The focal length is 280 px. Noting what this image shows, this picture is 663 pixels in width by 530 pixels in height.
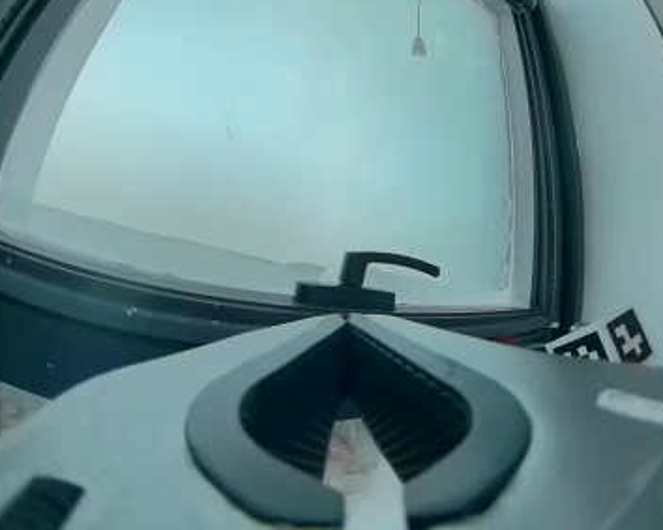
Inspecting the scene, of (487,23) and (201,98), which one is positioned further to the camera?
(487,23)

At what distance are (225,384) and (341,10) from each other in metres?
0.464

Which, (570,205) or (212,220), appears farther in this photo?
(570,205)

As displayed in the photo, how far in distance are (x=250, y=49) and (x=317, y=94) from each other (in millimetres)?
100

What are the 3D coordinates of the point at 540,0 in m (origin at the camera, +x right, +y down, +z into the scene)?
(0.578, -0.660, 0.429)

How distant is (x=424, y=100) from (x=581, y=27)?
0.541m

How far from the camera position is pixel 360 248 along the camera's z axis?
349 mm

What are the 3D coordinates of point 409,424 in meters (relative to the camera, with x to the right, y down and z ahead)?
(0.024, 0.053, 0.091)

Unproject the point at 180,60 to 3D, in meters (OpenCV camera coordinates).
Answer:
(-0.168, -0.209, 0.230)

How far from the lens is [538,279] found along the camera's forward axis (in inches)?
18.34

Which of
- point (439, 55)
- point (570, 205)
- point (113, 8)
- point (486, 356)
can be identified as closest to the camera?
point (486, 356)

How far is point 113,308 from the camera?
0.572 feet

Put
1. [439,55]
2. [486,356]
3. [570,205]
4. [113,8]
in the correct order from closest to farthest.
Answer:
[486,356] < [113,8] < [439,55] < [570,205]

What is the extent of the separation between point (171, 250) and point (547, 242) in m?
0.586

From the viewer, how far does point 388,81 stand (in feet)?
1.151

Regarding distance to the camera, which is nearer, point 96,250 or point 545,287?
point 96,250

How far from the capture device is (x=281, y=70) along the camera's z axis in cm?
28.1

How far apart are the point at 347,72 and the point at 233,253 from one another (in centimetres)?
27.8

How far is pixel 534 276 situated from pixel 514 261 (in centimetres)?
5.1

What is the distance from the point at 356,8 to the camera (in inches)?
12.38

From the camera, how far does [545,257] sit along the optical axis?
45.5 cm

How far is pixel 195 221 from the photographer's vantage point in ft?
0.866

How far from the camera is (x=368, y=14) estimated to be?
0.324 meters
